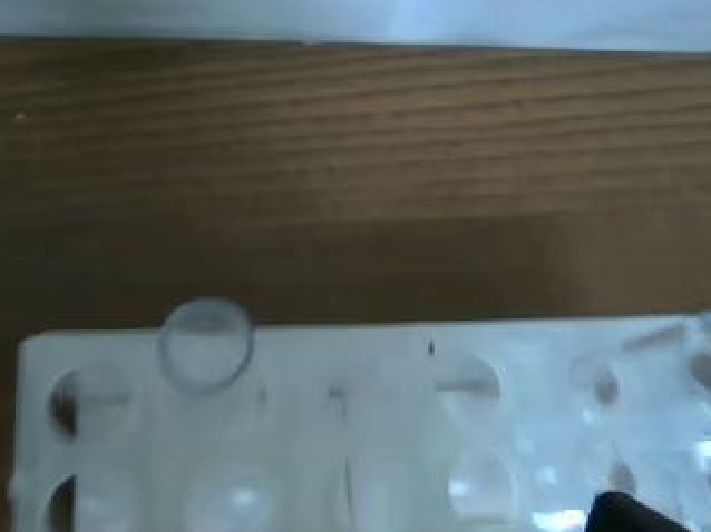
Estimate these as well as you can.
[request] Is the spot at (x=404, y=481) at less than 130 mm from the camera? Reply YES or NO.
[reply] NO
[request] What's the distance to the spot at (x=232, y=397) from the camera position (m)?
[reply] About 0.162 m.
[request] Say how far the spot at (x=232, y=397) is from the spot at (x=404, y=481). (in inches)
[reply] It comes to 1.7 in.
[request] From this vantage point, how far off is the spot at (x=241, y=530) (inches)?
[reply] That's 6.2 in.
